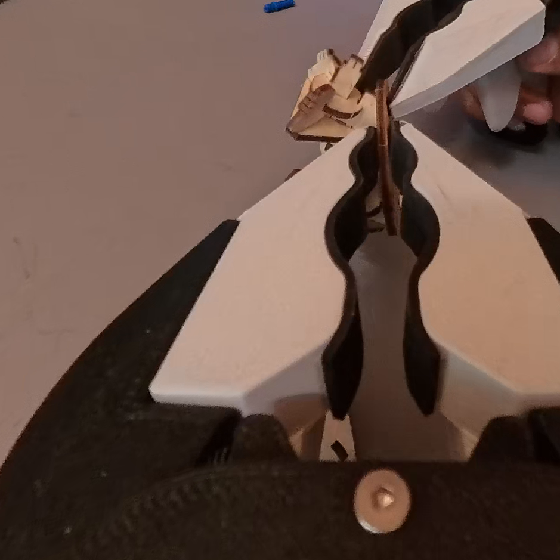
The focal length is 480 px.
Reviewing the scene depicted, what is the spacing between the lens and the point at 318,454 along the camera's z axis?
0.563 feet

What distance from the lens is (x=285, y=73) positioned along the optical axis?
0.889 ft

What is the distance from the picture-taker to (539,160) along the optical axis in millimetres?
258

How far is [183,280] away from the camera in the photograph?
0.291ft

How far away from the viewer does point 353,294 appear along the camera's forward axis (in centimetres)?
8.0

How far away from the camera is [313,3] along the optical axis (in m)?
0.314

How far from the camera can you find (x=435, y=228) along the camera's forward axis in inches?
3.58

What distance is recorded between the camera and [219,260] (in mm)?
91

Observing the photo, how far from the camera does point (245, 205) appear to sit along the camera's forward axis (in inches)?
8.72

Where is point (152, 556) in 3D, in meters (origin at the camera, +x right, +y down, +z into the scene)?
(-0.011, 0.025, 0.057)
